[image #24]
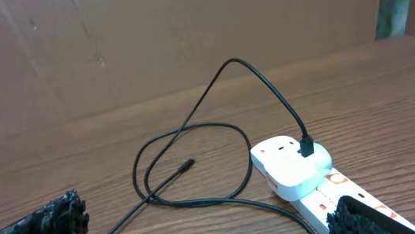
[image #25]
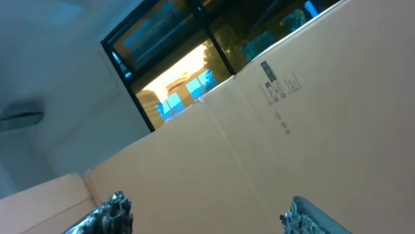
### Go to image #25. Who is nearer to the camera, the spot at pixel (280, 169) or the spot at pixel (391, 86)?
The spot at pixel (391, 86).

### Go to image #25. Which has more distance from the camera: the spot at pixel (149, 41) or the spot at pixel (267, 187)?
The spot at pixel (149, 41).

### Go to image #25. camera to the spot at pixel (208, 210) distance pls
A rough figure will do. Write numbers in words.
Ninety-three centimetres.

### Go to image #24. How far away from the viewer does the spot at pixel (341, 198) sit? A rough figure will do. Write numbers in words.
Nine centimetres.

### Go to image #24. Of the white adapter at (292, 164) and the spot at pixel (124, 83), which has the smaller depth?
The white adapter at (292, 164).

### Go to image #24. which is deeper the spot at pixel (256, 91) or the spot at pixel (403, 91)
The spot at pixel (256, 91).

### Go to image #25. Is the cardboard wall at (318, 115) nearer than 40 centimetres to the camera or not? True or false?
False.

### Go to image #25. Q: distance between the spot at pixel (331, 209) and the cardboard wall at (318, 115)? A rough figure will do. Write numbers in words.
Twenty-eight centimetres.

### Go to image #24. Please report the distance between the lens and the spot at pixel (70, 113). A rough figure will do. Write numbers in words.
Sixty-three centimetres.

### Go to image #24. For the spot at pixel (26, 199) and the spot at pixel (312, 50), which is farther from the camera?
The spot at pixel (312, 50).

